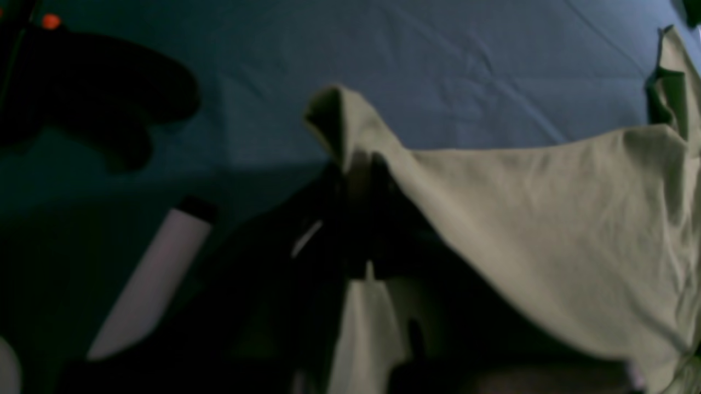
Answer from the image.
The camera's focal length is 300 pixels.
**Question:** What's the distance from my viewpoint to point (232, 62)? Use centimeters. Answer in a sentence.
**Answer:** The depth of point (232, 62) is 15.3 cm.

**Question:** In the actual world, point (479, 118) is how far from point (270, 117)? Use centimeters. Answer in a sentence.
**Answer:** The actual distance between point (479, 118) and point (270, 117) is close to 14.9 cm.

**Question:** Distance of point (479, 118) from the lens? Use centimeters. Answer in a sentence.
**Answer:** From the lens, point (479, 118) is about 21.7 cm away.

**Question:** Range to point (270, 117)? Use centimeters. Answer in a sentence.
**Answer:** Point (270, 117) lies at roughly 15.8 cm from the camera.

